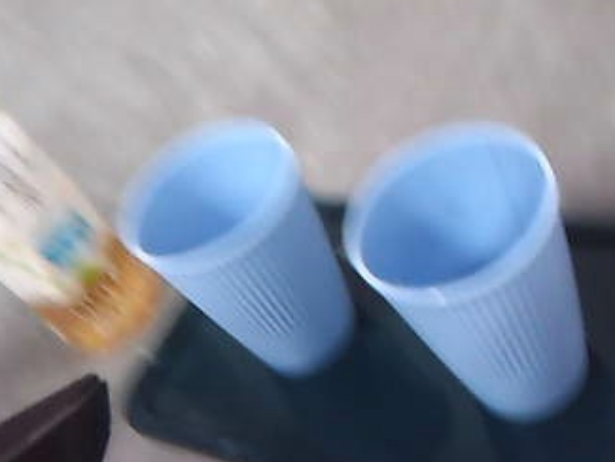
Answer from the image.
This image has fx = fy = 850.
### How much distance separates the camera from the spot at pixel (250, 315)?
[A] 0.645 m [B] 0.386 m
B

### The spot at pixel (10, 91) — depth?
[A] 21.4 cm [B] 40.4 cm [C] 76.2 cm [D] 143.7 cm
C

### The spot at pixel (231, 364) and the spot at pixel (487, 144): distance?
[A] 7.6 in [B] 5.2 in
A

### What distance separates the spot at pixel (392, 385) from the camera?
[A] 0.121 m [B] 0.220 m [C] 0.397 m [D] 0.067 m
C

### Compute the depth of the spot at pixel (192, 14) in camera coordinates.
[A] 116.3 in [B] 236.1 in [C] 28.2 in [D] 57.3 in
C

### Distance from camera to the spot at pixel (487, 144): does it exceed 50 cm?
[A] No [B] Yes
A

